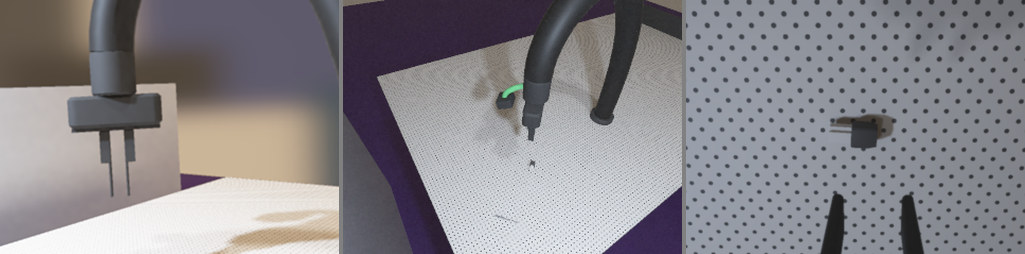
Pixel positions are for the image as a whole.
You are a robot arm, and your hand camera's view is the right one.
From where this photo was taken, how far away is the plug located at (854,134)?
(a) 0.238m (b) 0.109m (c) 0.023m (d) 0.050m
a
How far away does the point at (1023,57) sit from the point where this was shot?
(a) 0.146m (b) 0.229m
b
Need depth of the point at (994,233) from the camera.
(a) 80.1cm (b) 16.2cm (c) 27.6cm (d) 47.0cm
c
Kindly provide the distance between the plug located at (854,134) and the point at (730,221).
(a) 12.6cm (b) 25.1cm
a
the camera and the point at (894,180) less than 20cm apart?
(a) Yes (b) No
b
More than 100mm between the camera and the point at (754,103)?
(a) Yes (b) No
a
